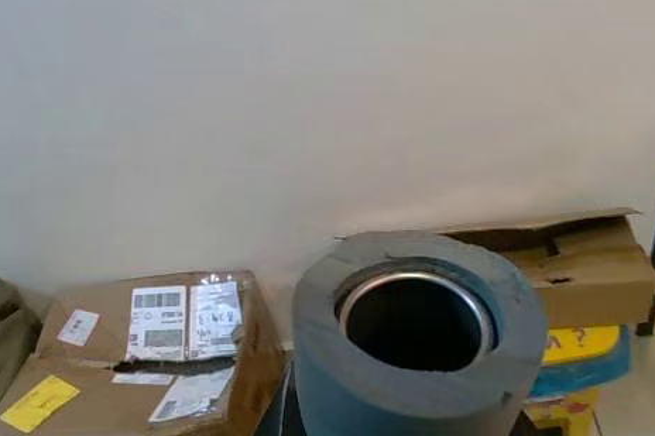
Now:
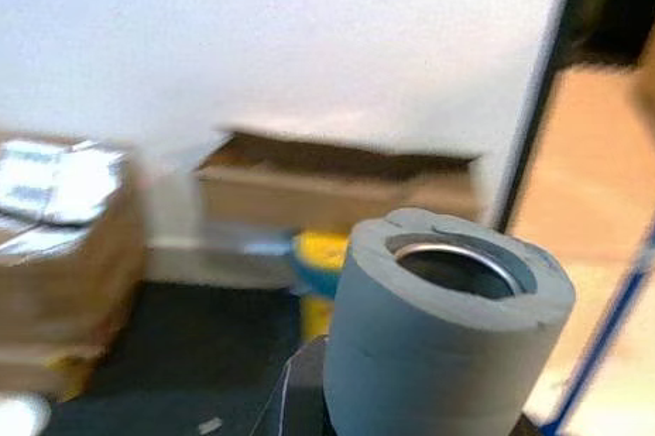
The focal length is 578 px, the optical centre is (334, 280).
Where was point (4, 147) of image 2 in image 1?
[135, 294]
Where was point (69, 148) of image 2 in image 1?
[193, 283]
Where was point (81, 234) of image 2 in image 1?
[228, 378]
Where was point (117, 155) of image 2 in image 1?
[240, 282]
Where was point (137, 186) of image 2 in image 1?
[265, 306]
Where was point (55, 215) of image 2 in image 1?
[197, 352]
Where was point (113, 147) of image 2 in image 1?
[233, 272]
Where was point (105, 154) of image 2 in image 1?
[228, 281]
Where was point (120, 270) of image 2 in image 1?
[267, 393]
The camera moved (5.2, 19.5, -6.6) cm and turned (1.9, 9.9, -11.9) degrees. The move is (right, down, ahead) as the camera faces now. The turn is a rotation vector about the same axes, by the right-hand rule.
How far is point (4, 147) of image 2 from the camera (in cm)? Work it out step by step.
Same point in image 1: (135, 294)
Lens distortion: small
Without the rotation = (135, 294) rotated by (-1.9, -9.9, 11.9) degrees = (15, 259)
Shift in y = 259 - 147 = 112 px
Pixels from centre = 259 - 280 = -21 px
Depth = (focal length * move down - pixels from centre * move ahead) / shift = (578 * 19.5 - (-21) * (-6.6)) / 112 = (11271 - 138.6) / 112 = 11132.4 / 112 = 99.4 cm
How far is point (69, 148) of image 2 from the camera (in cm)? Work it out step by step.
Same point in image 1: (193, 283)
Lens distortion: small
Without the rotation = (193, 283) rotated by (-1.9, -9.9, 11.9) degrees = (83, 261)
Shift in y = 261 - 148 = 113 px
Pixels from centre = 261 - 280 = -19 px
Depth = (focal length * move down - pixels from centre * move ahead) / shift = (578 * 19.5 - (-19) * (-6.6)) / 113 = (11271 - 125.4) / 113 = 11145.6 / 113 = 98.6 cm
